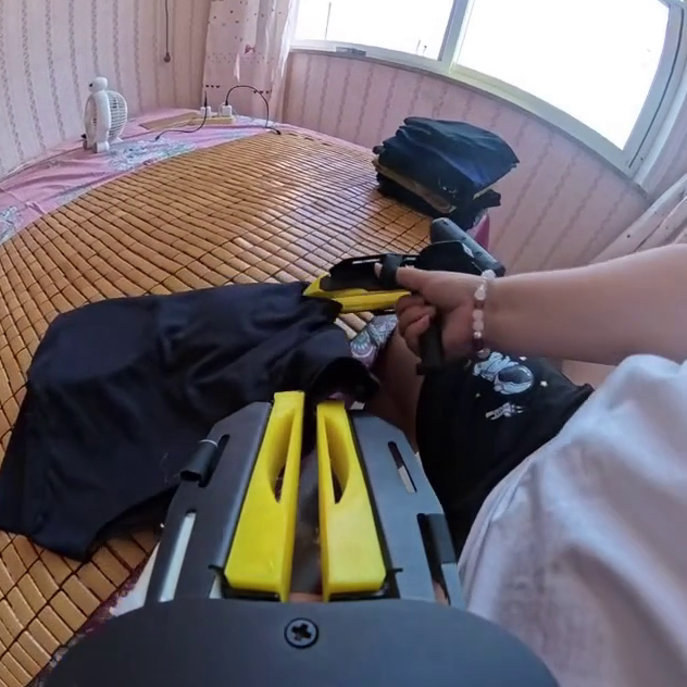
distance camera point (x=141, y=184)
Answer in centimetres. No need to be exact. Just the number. 63
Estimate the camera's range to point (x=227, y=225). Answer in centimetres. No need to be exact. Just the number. 55
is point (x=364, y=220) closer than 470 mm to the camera No.
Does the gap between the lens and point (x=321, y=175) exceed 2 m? No.
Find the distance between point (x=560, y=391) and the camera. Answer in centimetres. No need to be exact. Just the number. 27
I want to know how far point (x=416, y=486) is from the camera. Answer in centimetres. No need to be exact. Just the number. 8
